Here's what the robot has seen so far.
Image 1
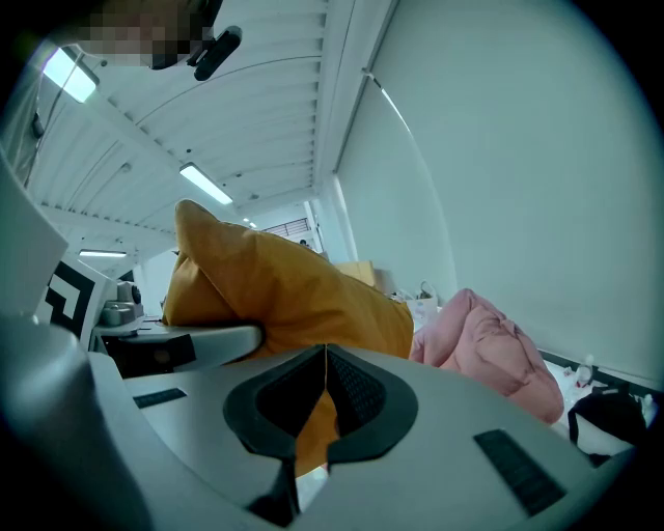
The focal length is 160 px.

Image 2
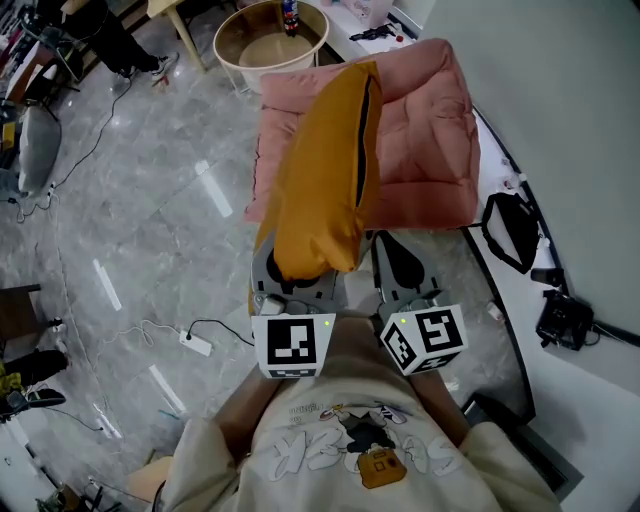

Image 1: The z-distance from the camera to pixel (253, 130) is 1.40 m.
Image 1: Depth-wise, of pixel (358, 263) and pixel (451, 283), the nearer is pixel (451, 283).
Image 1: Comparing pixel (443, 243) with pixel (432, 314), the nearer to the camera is pixel (443, 243).
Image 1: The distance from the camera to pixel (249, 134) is 1.44 m.
